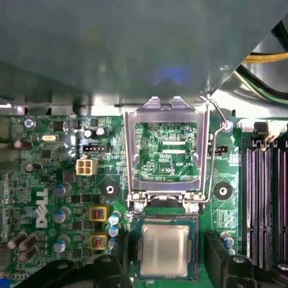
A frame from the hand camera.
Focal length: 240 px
(1) Find out if the spot at pixel (53, 145) is farther than 70 millimeters from the camera
Solution: Yes
(2) Estimate the distance between the camera and the cpu at (165, 248). A rough figure will do.
Solution: 149 millimeters
(3) how far between the load plate at (168, 150) and the spot at pixel (216, 167)
A rough figure will do.
Solution: 35 millimeters
(4) which one closer to camera, the spot at pixel (8, 60) or the load plate at (168, 150)?
Solution: The spot at pixel (8, 60)
(5) Camera distance of the spot at pixel (68, 94)? A rough figure will do.
Solution: 140 millimeters
(6) For the log: distance between the spot at pixel (53, 145) and the cpu at (165, 248)? A rough figure will do.
Solution: 101 millimeters
(7) Is the spot at pixel (152, 269) less than 70 millimeters away from where the picture was taken?
Solution: No
